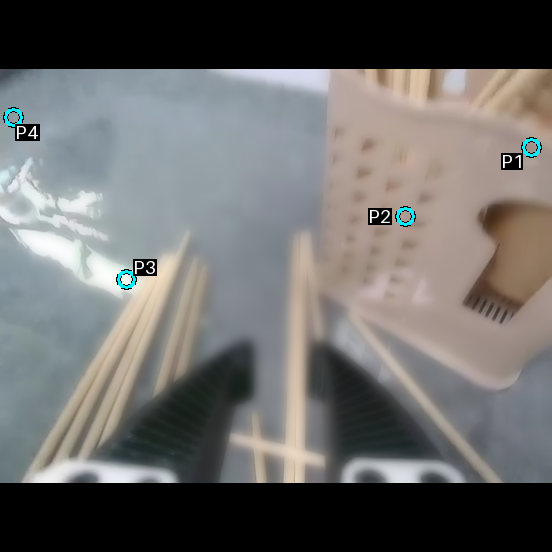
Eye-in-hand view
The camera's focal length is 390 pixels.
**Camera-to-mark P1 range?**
That's 5.0 in.

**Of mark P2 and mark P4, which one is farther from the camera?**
Mark P4, by depth.

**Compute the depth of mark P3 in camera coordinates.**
Maybe 11.3 in.

